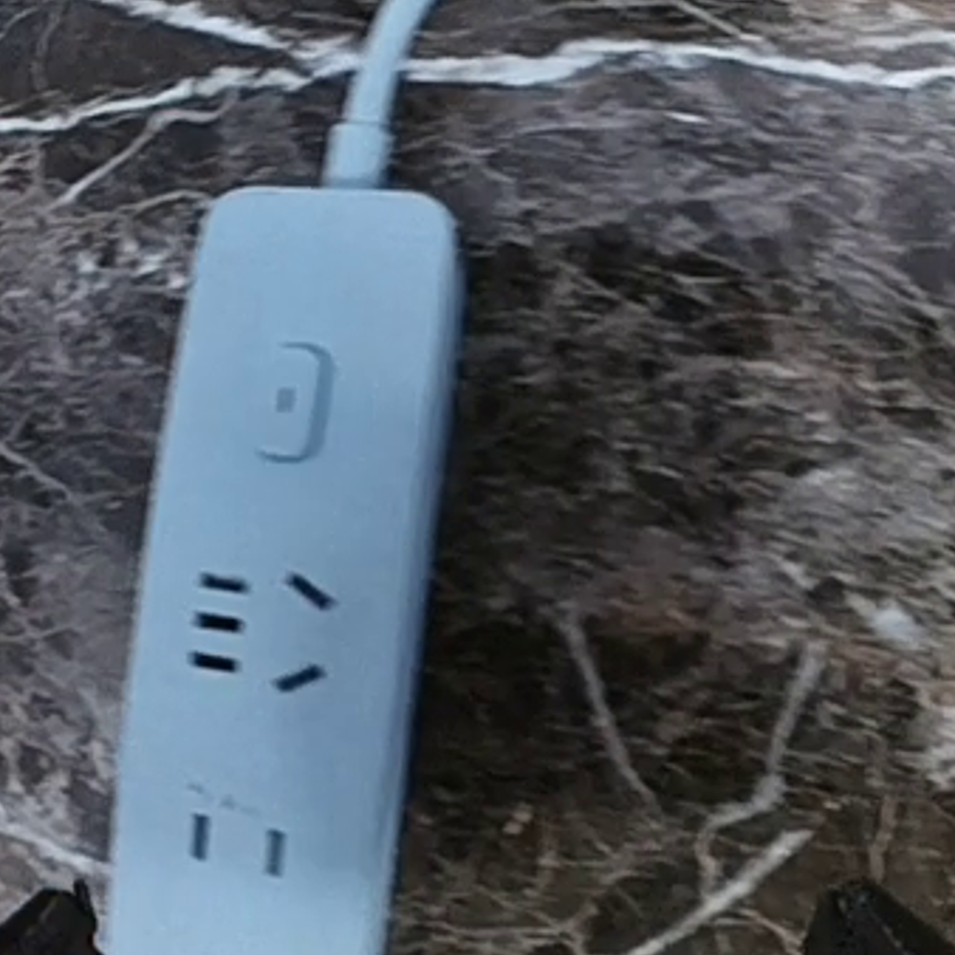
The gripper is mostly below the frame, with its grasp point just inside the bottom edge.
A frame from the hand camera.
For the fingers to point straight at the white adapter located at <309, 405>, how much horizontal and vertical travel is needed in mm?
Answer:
left by 24 millimeters, up by 30 millimeters
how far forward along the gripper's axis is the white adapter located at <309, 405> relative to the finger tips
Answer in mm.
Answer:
78 millimeters
